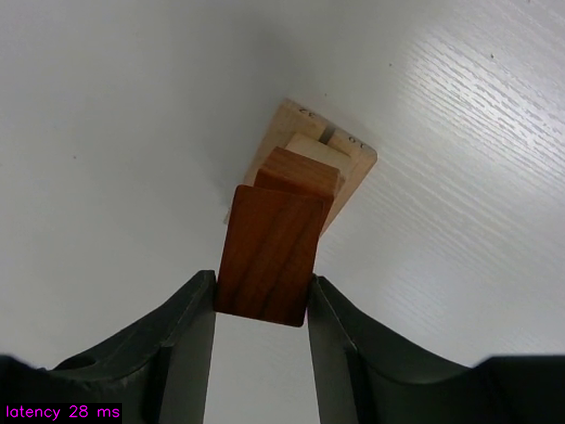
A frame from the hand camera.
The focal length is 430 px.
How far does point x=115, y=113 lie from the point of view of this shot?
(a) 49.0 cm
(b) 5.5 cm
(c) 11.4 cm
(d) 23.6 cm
d

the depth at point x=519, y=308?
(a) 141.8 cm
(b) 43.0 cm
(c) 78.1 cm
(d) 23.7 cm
d

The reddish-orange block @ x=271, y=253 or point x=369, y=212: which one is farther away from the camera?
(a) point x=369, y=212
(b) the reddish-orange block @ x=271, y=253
a

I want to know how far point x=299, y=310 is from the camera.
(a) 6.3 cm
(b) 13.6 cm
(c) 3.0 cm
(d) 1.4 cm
b

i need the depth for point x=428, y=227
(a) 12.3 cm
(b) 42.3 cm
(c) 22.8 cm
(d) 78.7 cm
c

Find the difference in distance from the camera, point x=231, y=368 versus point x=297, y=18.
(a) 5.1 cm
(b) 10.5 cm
b

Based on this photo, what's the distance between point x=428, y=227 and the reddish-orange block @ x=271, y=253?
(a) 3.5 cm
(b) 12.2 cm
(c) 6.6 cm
b

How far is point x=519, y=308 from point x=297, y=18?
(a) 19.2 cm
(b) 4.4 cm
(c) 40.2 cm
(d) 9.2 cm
a

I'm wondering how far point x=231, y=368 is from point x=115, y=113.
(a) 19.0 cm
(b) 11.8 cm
a

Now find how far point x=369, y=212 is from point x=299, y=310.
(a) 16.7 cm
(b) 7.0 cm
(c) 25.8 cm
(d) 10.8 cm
d

